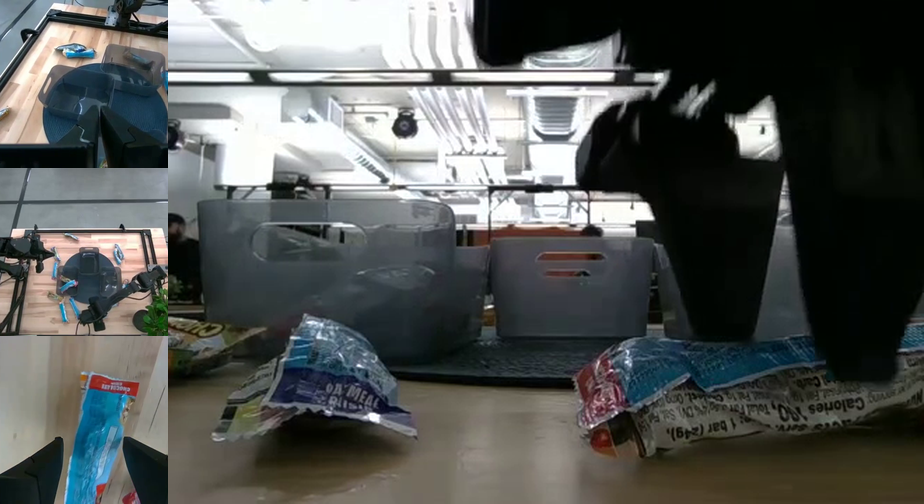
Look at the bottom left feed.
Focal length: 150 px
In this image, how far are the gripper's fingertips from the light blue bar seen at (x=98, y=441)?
0.4 inches
